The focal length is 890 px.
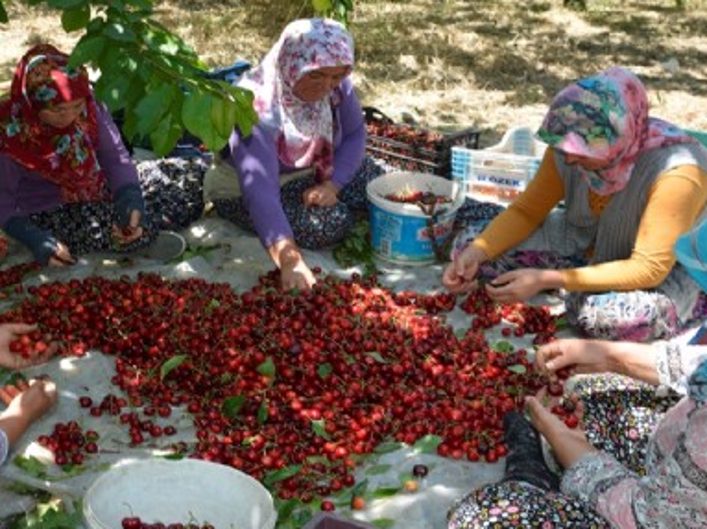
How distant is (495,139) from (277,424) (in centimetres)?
463

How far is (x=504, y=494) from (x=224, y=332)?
1565 millimetres

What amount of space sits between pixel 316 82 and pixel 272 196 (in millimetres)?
636

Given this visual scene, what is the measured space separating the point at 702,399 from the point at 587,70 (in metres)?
7.94

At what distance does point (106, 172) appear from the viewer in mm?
4831

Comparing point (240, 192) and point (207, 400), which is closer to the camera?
point (207, 400)

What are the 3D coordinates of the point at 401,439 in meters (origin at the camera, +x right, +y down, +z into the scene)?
(0.18, 0.66, 3.40)

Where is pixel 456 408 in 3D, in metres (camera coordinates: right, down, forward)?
(0.39, 0.55, 3.47)

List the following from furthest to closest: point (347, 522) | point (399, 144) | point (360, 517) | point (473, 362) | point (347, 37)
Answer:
point (399, 144), point (347, 37), point (473, 362), point (360, 517), point (347, 522)

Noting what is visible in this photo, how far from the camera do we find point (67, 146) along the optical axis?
4529mm

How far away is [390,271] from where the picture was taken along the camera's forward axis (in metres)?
4.87

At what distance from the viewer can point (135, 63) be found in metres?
2.59

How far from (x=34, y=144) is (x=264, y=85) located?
125 centimetres

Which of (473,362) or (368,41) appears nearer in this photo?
(473,362)

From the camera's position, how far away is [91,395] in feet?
11.9

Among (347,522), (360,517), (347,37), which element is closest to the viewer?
(347,522)

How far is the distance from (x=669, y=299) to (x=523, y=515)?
1.76m

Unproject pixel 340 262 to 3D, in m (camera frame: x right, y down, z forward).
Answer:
(-0.07, -0.01, 4.96)

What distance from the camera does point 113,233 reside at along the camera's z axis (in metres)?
4.68

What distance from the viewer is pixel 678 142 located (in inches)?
154

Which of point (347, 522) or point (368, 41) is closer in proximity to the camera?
point (347, 522)

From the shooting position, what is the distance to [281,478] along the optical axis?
10.2 ft

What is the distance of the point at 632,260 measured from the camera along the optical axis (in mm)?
3897
